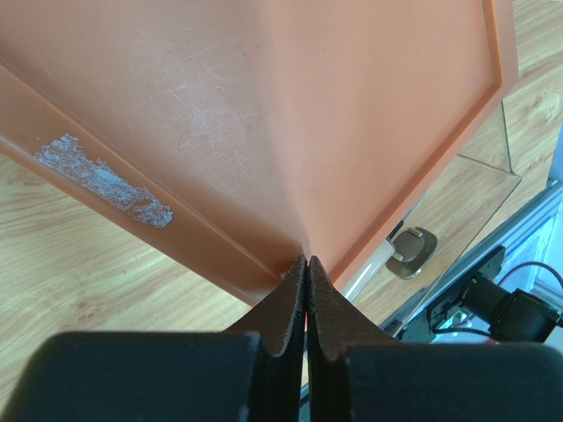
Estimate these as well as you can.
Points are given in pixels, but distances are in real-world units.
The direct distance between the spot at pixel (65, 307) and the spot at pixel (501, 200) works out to 22.9in.
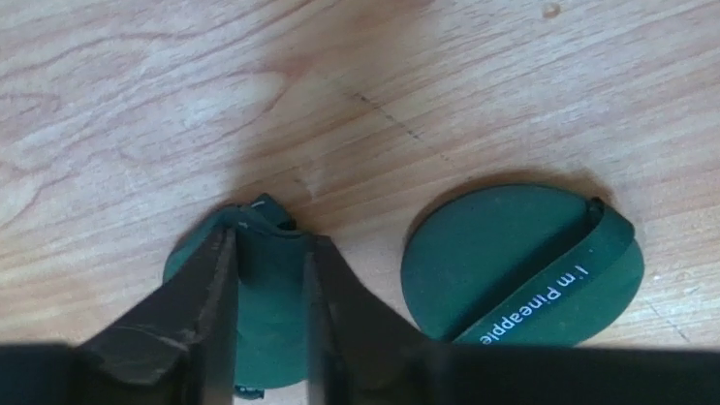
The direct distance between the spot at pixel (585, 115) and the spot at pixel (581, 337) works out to 2.1in.
